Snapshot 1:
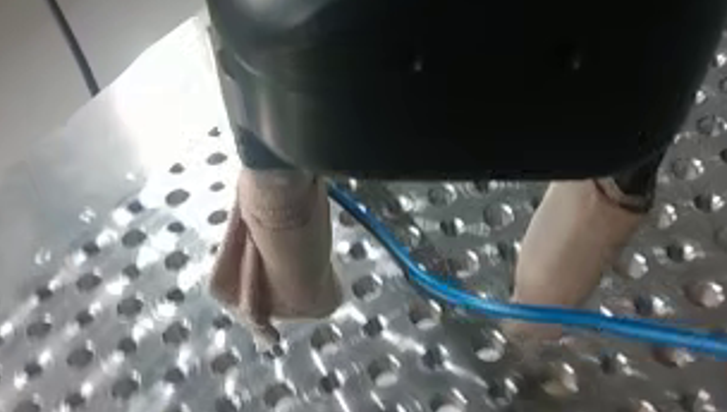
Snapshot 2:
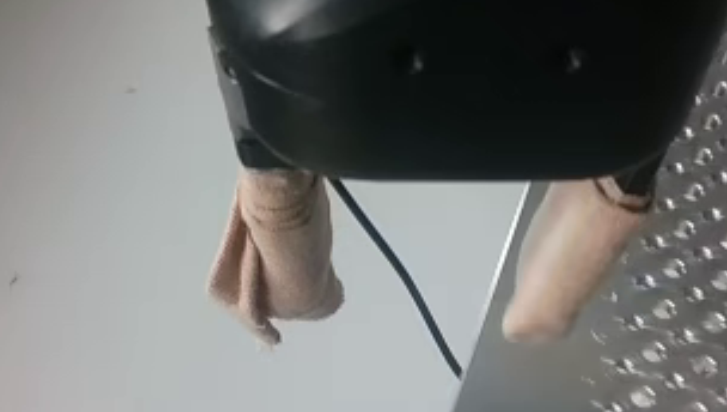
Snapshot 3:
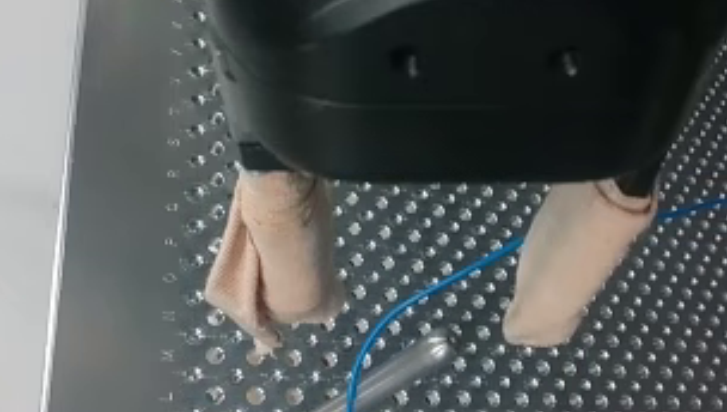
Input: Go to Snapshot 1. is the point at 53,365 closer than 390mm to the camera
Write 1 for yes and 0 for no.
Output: 1
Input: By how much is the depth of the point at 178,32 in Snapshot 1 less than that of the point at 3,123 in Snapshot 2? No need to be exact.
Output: 1147mm
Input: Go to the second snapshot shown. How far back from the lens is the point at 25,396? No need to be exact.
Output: 1165mm
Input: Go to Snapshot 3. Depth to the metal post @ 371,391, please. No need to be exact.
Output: 270mm
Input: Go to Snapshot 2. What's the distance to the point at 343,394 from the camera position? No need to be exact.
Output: 1072mm
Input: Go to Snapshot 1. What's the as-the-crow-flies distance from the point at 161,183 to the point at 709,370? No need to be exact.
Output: 180mm
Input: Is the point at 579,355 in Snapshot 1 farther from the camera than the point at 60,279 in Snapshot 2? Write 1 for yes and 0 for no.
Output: 0
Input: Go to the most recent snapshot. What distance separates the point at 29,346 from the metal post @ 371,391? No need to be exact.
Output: 163mm
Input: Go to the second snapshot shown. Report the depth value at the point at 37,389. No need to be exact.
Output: 1167mm
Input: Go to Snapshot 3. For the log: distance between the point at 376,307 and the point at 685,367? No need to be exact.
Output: 232mm
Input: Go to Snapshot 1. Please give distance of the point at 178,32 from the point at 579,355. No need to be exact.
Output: 219mm
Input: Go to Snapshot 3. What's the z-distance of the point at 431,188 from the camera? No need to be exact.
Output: 465mm
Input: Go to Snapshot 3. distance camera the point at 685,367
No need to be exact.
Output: 488mm
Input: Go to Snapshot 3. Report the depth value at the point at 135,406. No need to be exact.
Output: 334mm
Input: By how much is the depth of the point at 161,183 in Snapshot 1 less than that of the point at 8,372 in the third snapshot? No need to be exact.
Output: 66mm
